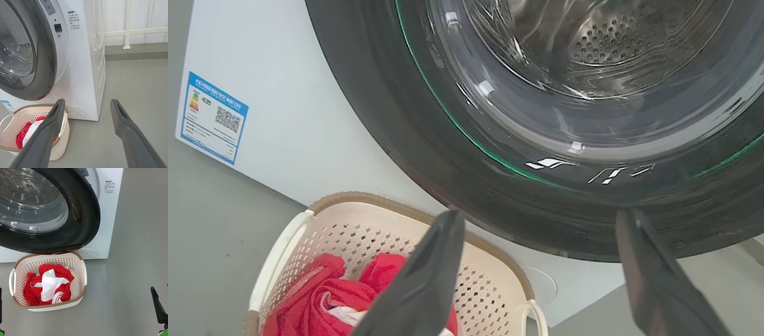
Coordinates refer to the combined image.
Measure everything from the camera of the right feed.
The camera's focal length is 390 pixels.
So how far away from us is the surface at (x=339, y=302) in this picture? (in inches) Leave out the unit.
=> 18.1
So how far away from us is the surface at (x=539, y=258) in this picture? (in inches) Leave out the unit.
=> 21.2
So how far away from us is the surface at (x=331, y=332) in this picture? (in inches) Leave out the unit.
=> 16.9
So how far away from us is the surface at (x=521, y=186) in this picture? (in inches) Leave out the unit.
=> 17.4
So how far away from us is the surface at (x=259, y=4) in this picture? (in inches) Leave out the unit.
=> 15.6
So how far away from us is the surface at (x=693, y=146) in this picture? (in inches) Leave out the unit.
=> 15.1
